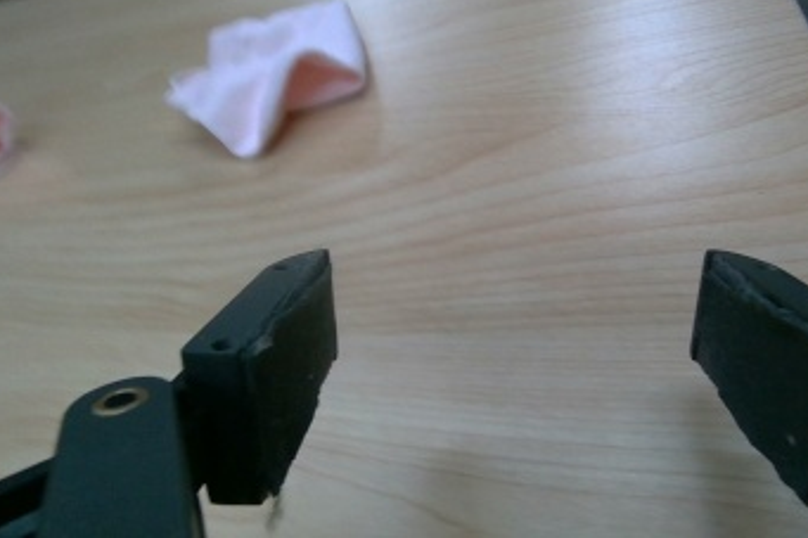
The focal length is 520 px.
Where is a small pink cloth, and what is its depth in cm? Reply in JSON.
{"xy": [235, 93], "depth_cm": 22.9}
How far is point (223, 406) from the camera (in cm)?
6.6
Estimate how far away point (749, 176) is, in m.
0.148
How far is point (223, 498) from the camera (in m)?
0.069
